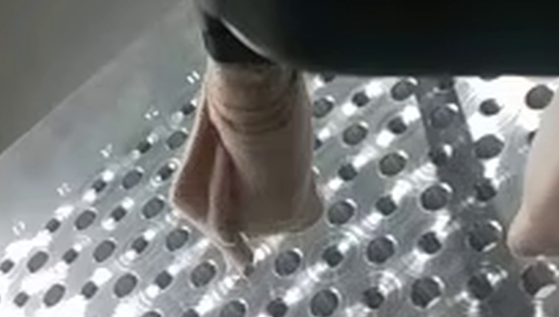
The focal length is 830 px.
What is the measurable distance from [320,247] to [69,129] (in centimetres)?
14.0

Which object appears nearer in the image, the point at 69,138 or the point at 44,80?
the point at 69,138

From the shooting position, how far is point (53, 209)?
0.983 ft

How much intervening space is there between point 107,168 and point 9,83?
170.9 centimetres

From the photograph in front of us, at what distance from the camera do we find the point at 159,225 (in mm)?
265

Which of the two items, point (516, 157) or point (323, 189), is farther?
point (323, 189)

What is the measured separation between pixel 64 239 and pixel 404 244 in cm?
12.7

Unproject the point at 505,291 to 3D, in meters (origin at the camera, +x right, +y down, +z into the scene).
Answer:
(0.052, 0.030, 0.186)

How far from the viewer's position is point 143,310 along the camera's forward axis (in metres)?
0.245

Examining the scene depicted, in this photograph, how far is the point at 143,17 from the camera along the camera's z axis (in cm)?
180.4

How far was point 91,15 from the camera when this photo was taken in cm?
193.0

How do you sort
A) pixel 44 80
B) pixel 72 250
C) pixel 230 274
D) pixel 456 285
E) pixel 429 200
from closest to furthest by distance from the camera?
pixel 456 285 → pixel 429 200 → pixel 230 274 → pixel 72 250 → pixel 44 80

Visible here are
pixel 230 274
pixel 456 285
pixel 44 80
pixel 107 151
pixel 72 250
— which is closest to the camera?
pixel 456 285

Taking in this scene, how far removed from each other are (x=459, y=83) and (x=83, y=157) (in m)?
0.145

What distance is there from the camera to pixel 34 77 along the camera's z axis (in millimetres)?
1870

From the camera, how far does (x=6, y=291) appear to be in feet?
0.931

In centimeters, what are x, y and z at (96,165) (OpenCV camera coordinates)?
(-6.4, 0.2, 30.4)

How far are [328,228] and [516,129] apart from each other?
57 mm

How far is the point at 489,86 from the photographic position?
0.228 metres

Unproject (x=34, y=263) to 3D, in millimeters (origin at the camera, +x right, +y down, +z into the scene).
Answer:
(-80, 35, 285)

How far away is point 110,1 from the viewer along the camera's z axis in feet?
6.333

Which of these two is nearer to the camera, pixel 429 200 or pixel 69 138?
pixel 429 200

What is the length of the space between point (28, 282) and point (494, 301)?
161 mm
